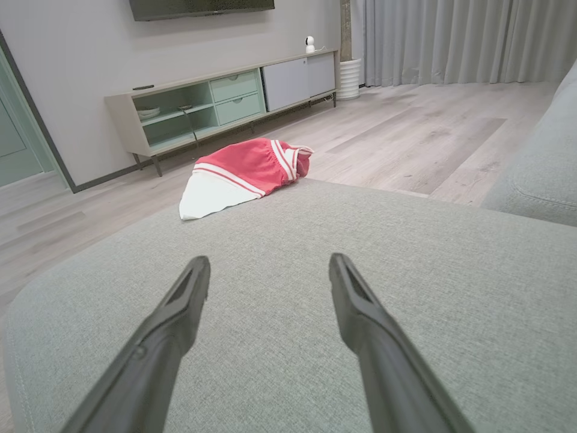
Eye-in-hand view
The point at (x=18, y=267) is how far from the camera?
approximately 1105 millimeters
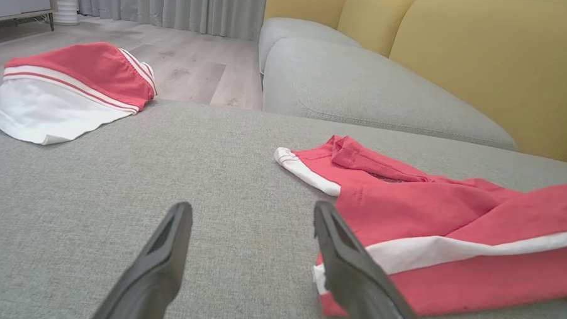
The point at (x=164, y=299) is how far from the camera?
approximately 73 millimeters
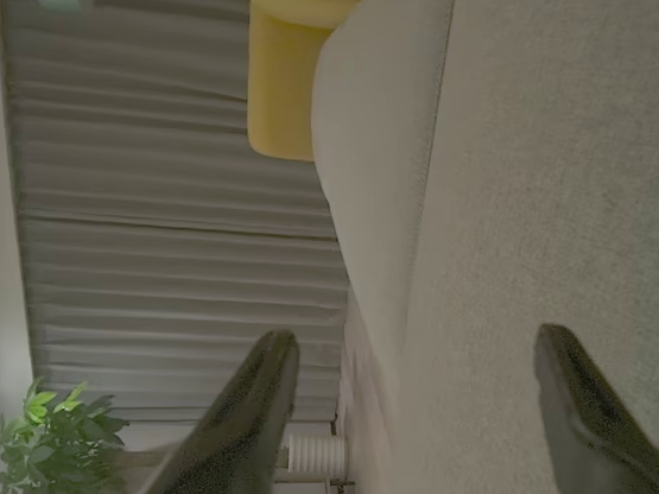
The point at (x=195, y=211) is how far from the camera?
approximately 3907 millimeters
